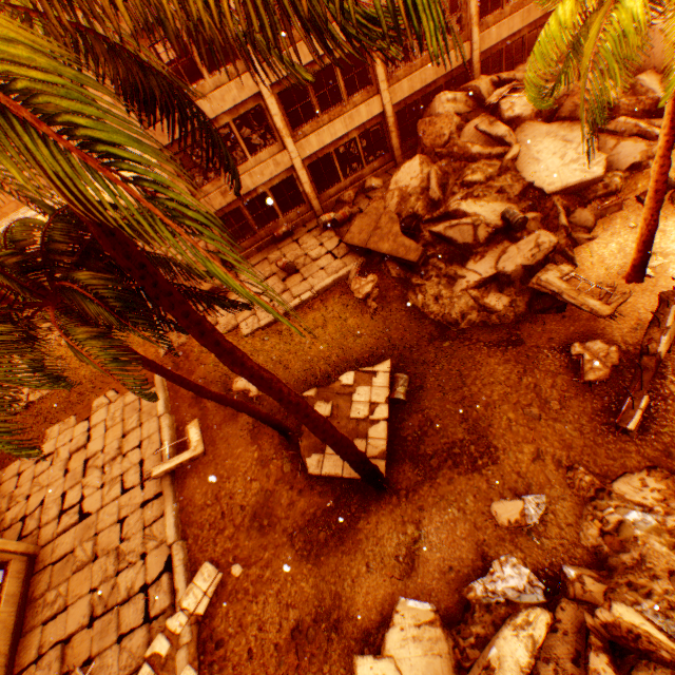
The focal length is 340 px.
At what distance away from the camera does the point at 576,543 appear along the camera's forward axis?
6.60 meters

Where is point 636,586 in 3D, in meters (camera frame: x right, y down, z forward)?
(5.02, 4.19, 5.66)

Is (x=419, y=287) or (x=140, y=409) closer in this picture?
(x=419, y=287)

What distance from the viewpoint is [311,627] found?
7.40 m

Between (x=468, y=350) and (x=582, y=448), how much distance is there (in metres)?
3.81

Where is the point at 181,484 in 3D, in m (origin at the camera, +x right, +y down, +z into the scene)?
(-5.15, 4.87, 11.16)

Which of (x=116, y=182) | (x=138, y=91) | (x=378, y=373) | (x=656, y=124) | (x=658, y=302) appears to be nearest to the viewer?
(x=116, y=182)

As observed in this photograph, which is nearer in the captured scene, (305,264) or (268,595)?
(268,595)

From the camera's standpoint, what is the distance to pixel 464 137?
49.2 feet

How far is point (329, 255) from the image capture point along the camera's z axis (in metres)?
14.9

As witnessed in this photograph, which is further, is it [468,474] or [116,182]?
[468,474]

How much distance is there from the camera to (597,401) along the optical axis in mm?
8078

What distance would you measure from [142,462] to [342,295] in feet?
31.4

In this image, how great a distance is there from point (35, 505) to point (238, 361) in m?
13.8

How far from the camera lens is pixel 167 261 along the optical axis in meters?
6.70

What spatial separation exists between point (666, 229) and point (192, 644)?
57.8 ft

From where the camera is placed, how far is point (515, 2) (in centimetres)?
1561

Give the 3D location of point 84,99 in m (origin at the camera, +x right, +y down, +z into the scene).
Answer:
(-1.52, -1.43, 2.03)

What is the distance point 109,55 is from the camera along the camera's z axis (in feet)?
11.6

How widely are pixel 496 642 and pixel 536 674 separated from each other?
0.88 meters

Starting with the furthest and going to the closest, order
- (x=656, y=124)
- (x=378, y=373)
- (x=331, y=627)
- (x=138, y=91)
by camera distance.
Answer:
1. (x=656, y=124)
2. (x=378, y=373)
3. (x=331, y=627)
4. (x=138, y=91)

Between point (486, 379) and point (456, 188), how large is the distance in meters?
7.52

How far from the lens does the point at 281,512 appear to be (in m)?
9.16
